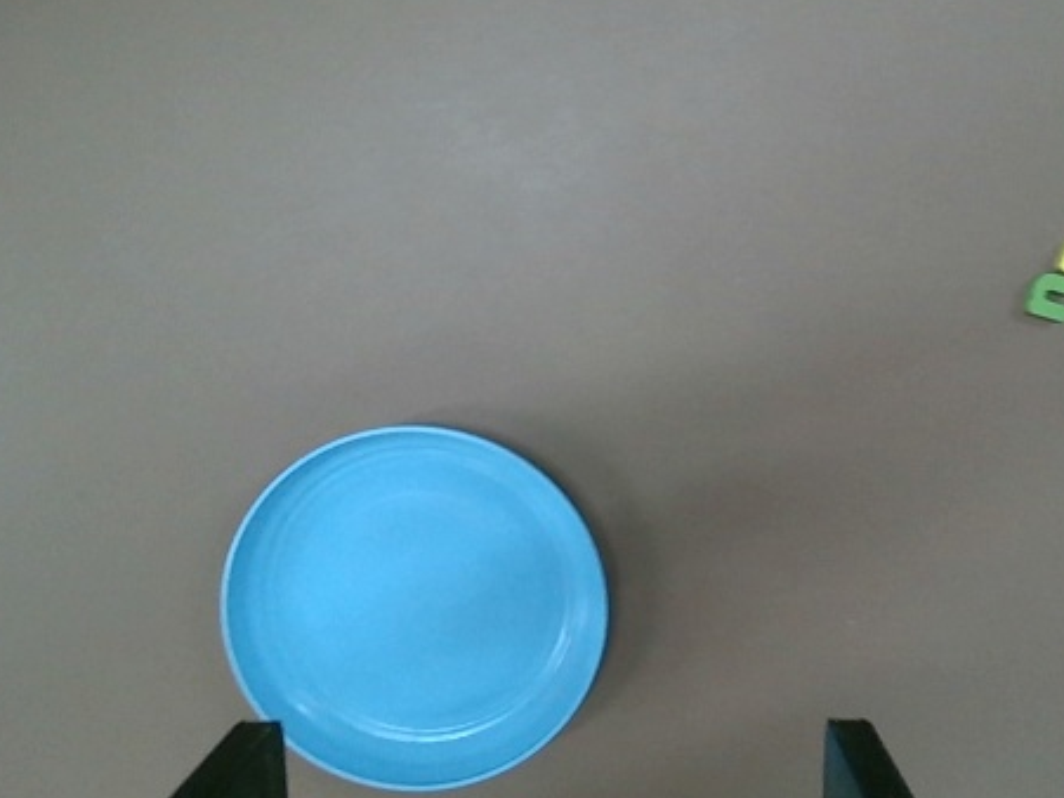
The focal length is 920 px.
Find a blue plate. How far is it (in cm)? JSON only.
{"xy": [416, 600], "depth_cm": 48.8}
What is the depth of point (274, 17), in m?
0.453
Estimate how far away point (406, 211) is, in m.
0.468
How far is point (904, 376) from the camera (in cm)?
49.1
